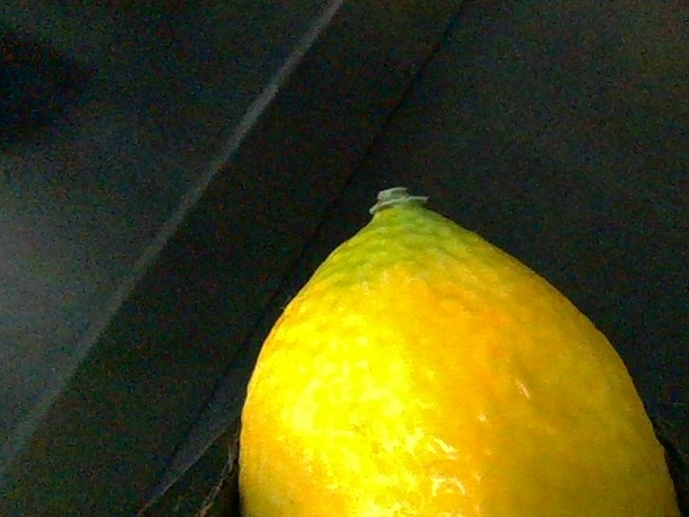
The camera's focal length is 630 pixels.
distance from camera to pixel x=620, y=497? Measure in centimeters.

6.7 cm.

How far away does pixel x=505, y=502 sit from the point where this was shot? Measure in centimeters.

6.3 cm.

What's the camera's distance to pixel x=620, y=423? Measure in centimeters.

7.2 cm.

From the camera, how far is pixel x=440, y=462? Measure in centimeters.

6.5 cm.

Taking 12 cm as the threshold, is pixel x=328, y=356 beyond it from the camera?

No.

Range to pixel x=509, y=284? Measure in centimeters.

7.6 cm.

